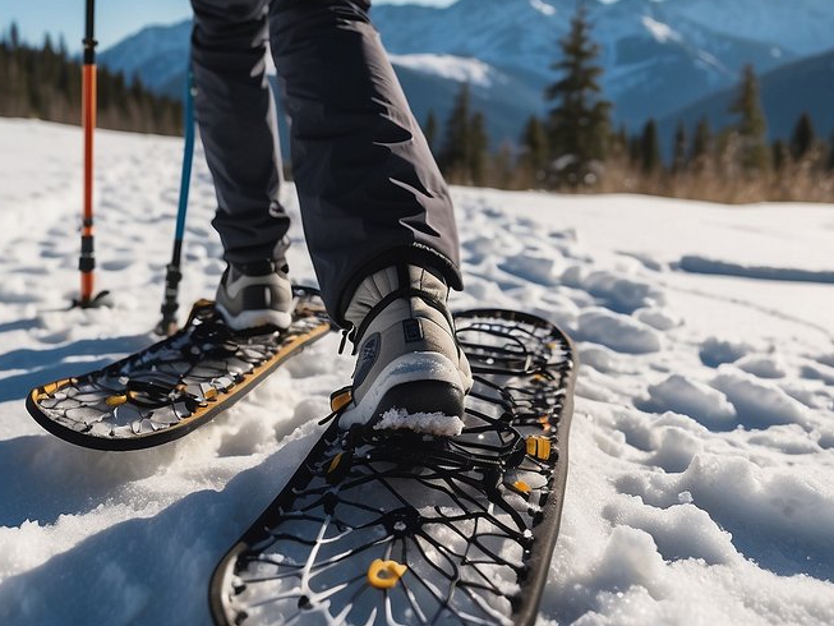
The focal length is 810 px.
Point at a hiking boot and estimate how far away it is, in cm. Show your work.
Position in the image: (406, 354)
Edge pixels: (392, 266), (419, 431)
Span in pixels = sqrt((419 - 392)^2 + (431 - 266)^2) = 167 px
Actual span: about 18.4 cm
Distance = focal length * actual span / span in pixels = 810 * 18.4 / 167 = 89.2 cm
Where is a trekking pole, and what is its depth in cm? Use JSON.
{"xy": [91, 124], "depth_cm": 167.7}
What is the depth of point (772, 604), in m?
0.747
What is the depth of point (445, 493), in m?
0.889
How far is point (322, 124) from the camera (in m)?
0.986
